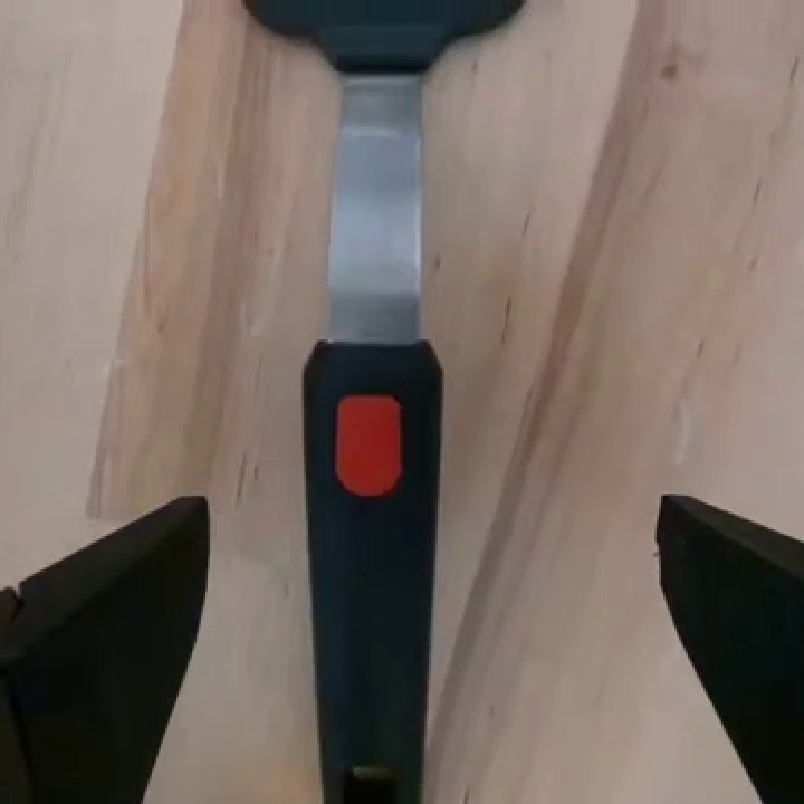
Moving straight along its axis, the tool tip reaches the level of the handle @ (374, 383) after 3 centimetres.
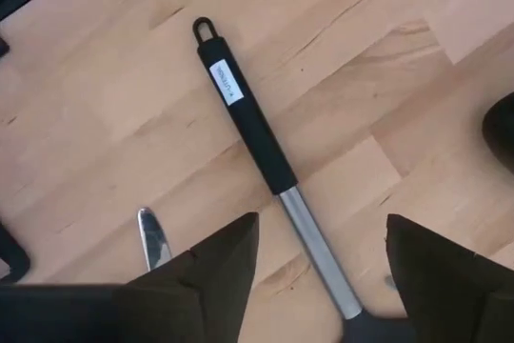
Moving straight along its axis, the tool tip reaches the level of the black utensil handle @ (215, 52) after 11 centimetres.
